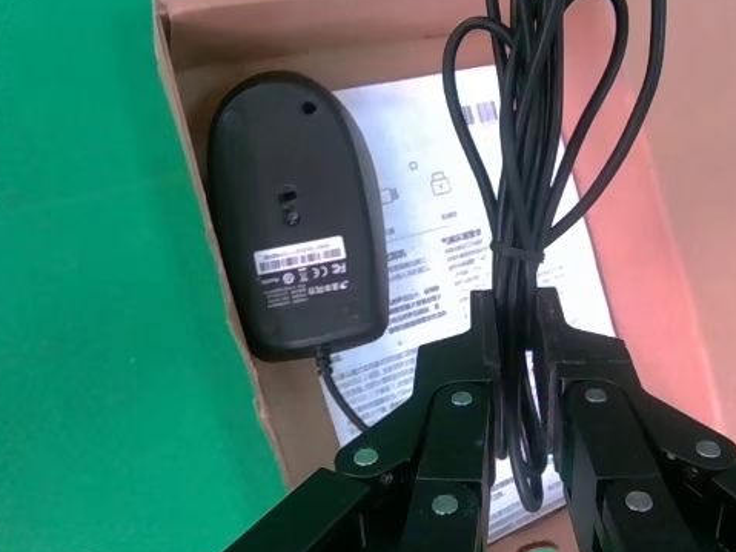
- Point to a white leaflet, then give the depth in cm.
= (463,222), 31.1cm
